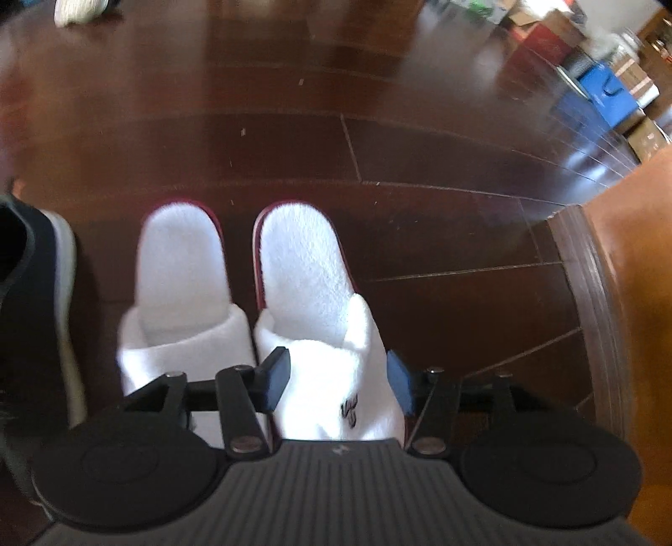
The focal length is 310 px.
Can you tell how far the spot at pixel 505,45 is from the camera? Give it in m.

0.853m

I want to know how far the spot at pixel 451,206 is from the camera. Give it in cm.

36.7cm

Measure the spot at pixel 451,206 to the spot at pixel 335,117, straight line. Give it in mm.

188mm

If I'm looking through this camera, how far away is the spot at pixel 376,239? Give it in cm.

31.7cm

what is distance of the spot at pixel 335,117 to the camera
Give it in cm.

36.5cm

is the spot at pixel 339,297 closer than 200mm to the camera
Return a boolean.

false

